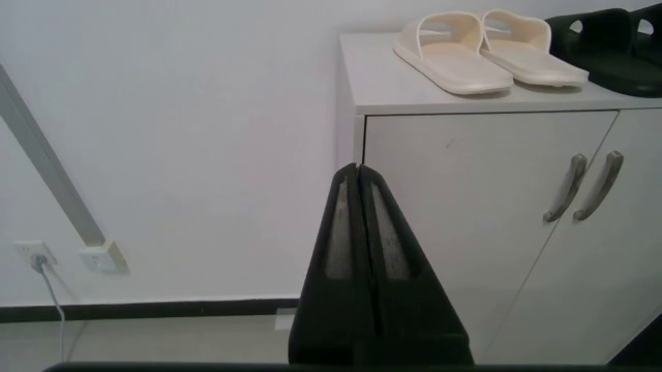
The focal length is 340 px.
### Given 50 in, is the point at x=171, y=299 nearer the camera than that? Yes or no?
Yes

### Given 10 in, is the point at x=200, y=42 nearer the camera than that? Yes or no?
No

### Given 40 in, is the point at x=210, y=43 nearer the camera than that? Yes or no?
Yes

